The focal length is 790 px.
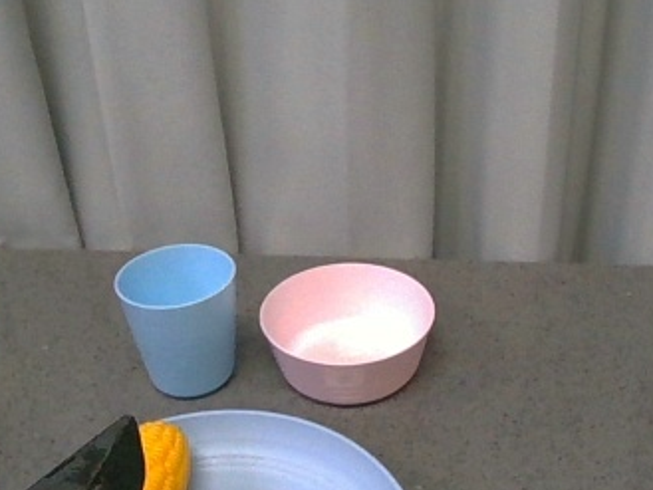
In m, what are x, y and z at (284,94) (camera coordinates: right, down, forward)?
(-0.032, -0.119, 0.631)

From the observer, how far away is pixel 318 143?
644 mm

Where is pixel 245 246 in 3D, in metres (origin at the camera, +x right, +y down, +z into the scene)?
(-0.072, 0.002, 0.723)

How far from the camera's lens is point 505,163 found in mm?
642

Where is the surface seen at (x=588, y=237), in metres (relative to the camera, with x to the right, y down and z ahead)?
(0.237, -0.007, 0.700)

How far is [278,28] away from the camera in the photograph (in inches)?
23.79

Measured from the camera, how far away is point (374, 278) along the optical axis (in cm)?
58.9

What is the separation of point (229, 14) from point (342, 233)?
200 mm

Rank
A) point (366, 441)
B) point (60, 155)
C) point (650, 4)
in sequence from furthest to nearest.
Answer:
point (60, 155) → point (650, 4) → point (366, 441)

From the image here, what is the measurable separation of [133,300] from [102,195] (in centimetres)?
20.9

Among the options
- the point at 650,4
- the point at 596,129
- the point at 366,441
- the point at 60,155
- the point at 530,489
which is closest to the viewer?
the point at 530,489

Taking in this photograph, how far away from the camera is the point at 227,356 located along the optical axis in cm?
53.7

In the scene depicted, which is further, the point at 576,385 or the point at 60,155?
the point at 60,155

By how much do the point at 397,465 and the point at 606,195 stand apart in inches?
13.16

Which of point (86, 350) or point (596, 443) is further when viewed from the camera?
point (86, 350)

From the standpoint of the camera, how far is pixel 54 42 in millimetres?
646

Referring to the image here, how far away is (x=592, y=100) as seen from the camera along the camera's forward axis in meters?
0.639

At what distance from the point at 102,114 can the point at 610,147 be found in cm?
42.4

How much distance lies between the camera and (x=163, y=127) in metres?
0.646

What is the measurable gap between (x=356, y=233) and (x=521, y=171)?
148mm

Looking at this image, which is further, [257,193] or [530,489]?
[257,193]

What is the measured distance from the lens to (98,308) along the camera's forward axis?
25.21 inches

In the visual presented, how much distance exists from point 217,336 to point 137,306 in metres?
0.056
